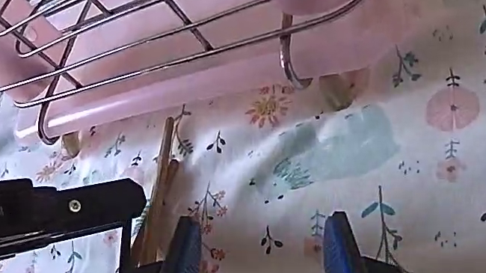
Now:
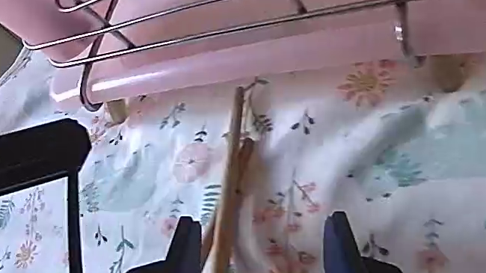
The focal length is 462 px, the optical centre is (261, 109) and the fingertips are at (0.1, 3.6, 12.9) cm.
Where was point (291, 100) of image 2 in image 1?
[207, 126]
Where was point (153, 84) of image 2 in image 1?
[98, 117]
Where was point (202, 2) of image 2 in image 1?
[132, 45]
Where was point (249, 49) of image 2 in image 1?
[170, 83]
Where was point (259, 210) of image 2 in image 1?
[180, 218]
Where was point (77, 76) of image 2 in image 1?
[36, 114]
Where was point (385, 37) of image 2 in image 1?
[276, 65]
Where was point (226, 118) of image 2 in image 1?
[157, 144]
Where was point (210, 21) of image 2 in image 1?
[140, 61]
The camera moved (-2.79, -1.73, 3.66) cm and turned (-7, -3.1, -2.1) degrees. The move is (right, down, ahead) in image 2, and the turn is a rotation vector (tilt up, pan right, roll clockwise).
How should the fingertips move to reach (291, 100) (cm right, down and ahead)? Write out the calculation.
Match in image 1: (207, 126)
Lens distortion: small
Corrected for the turn = (207, 126) rotated by (7, 3.1, 2.1) degrees = (233, 68)
Disparity in x = 233 - 291 = -58 px
Pixels from centre = 233 - 261 = -28 px
Depth = (focal length × move right - pixels from centre × move ahead) / disparity = (462 × (-2.79) - (-28) × 3.66) / (-58) = (-1288.98 - (-102.48)) / (-58) = -1186.5 / (-58) = 20.5 cm
Right of the camera = (x - centre x) × depth / focal length = (291 - 261) × 20.5 / 462 = 1.3 cm
Down from the camera = (y - centre y) × depth / focal length = (100 - 109) × 20.5 / 462 = -0.4 cm
From the fingertips = (right, down, depth) - fingertips = (1.3, -0.4, 20.5) - (0.1, 3.6, 12.9) = (1.2, -4.0, 7.6) cm
Would the fingertips close on that exact spot? no
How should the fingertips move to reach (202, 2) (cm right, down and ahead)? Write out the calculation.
Match in image 1: (132, 45)
Lens distortion: too large to triangulate
Depth ≈ 20.9 cm
Right of the camera = (x - centre x) × depth / focal length = (202 - 261) × 20.9 / 462 = -2.7 cm
Down from the camera = (y - centre y) × depth / focal length = (2 - 109) × 20.9 / 462 = -4.8 cm
From the fingertips = (right, down, depth) - fingertips = (-2.7, -4.8, 20.9) - (0.1, 3.6, 12.9) = (-2.8, -8.4, 8.0) cm
Would the fingertips close on that exact spot? no
